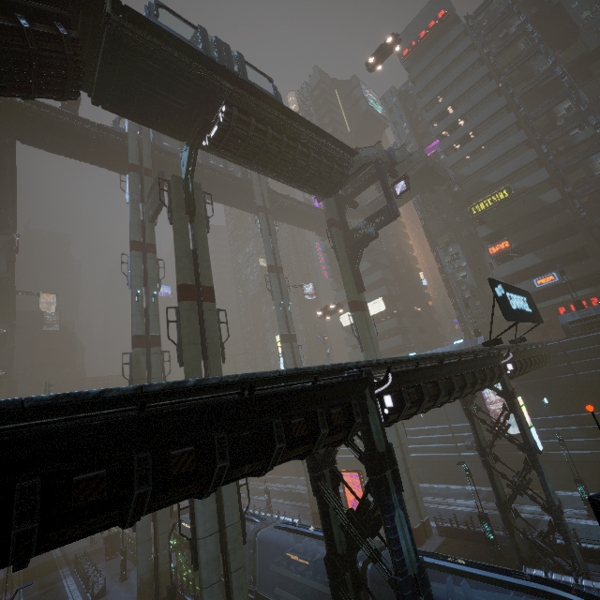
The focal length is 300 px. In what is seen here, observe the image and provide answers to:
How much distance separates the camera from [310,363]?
72.2m

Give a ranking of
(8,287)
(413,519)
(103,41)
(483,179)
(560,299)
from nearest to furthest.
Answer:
(103,41)
(413,519)
(560,299)
(483,179)
(8,287)

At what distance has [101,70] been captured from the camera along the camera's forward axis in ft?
50.4

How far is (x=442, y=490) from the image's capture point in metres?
31.1

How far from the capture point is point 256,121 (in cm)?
1967

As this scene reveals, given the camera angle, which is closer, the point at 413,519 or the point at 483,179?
the point at 413,519

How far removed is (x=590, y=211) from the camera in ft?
113

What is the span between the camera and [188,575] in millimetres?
23969

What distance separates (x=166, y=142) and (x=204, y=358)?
113 ft

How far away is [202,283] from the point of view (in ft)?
60.2

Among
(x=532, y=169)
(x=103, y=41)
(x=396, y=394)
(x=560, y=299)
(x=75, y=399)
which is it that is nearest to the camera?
(x=75, y=399)

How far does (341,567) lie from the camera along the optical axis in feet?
30.3

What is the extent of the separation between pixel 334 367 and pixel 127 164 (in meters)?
39.2

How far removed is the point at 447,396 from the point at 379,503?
19.8 feet

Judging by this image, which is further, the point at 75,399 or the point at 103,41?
the point at 103,41

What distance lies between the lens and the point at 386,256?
57.8 meters

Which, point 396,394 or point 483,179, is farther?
point 483,179

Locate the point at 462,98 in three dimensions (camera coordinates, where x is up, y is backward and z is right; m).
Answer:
(29.22, -43.59, 23.64)

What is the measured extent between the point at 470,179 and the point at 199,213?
39161 millimetres

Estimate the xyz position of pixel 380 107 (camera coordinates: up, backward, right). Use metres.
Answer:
(45.03, -70.12, 18.74)

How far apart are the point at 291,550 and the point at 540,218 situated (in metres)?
42.2

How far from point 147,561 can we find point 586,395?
35.6 m

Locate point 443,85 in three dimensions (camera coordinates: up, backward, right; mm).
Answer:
(32468, -45469, 21811)
